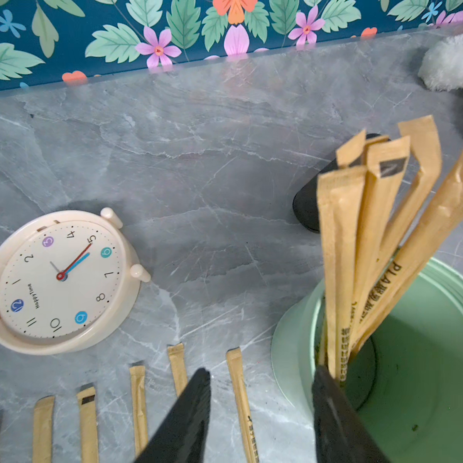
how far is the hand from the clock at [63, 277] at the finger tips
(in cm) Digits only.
23.6
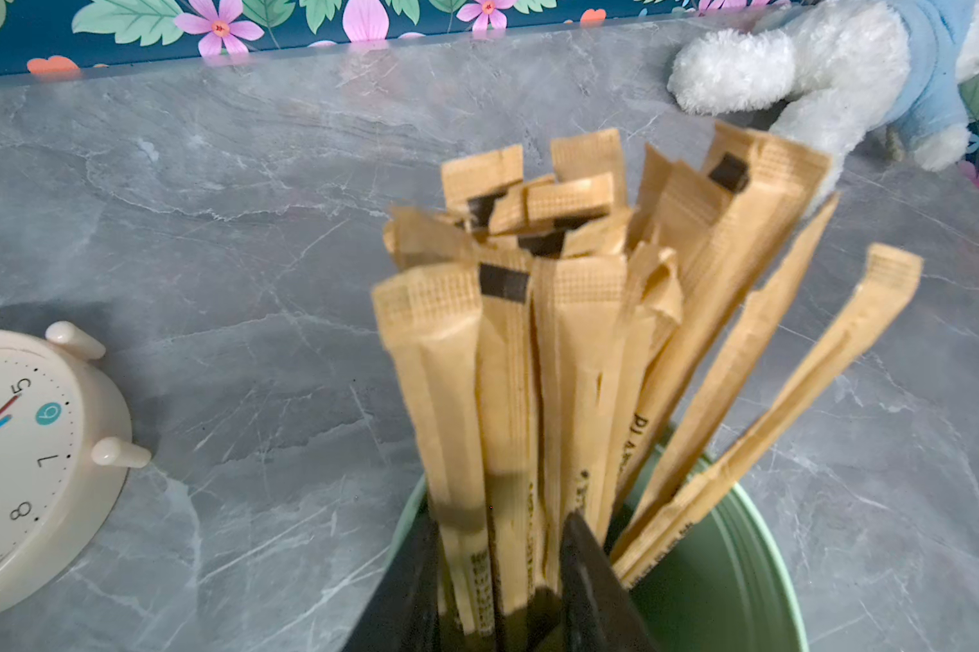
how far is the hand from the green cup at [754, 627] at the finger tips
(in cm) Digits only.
7.0
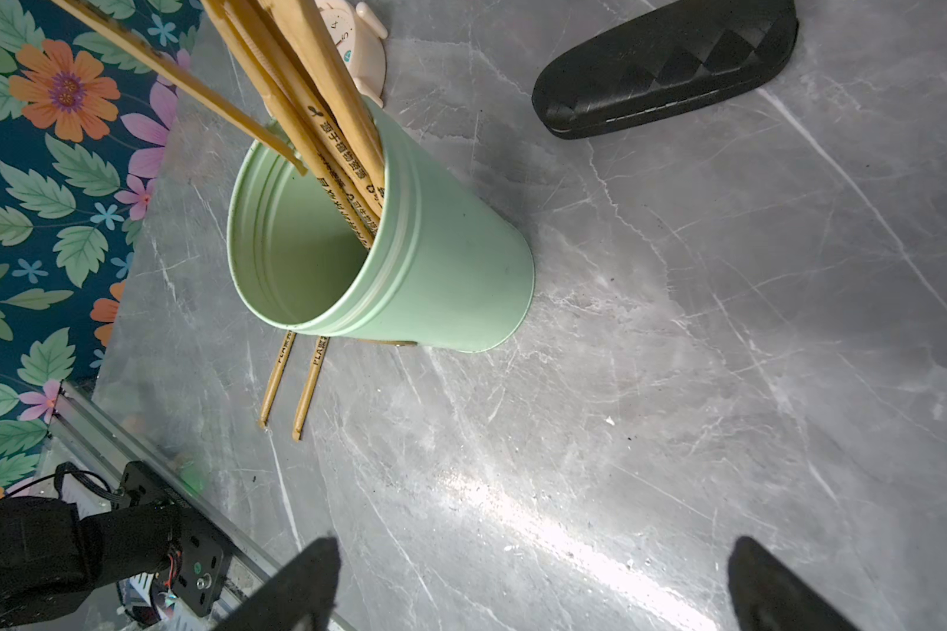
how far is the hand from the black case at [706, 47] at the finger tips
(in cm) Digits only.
27.4
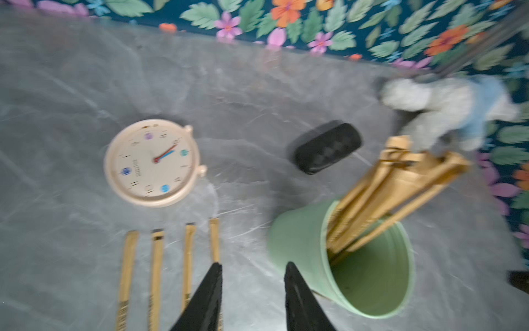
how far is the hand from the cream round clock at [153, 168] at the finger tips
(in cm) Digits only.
23.9
